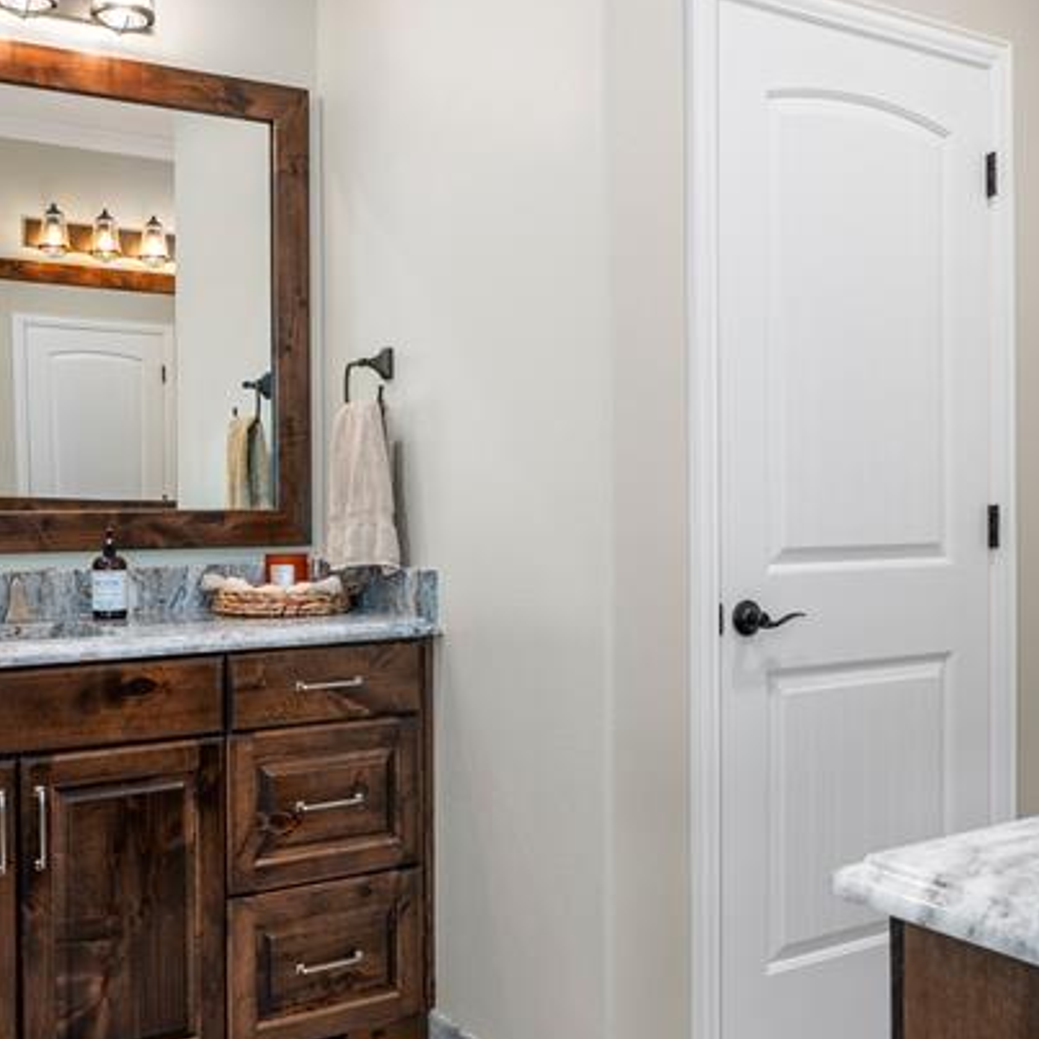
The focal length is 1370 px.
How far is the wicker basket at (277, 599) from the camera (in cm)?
301.0
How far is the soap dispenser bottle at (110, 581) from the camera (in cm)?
296.5
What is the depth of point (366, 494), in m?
2.949
